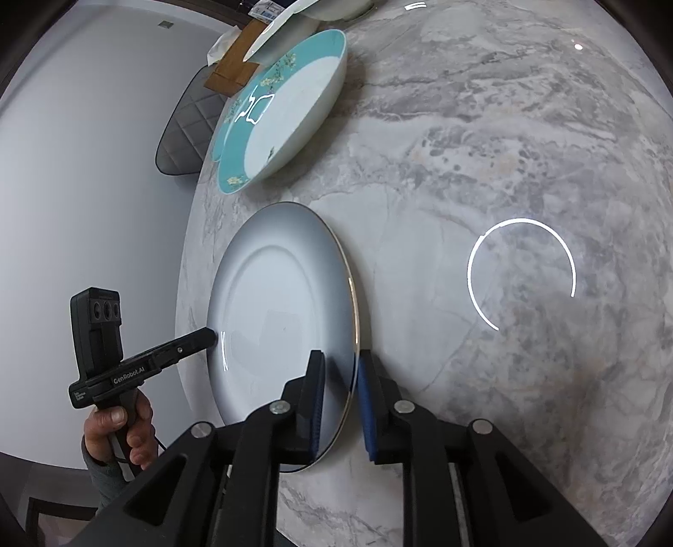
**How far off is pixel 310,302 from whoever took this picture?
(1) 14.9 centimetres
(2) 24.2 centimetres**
1

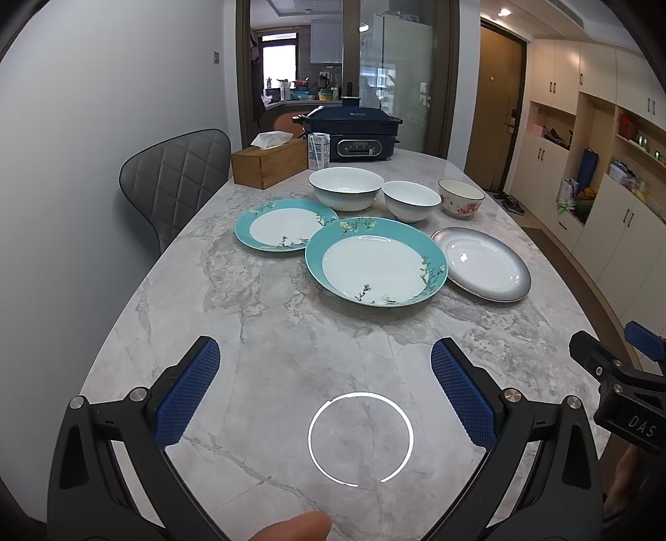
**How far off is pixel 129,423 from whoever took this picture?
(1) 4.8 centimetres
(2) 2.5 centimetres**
1

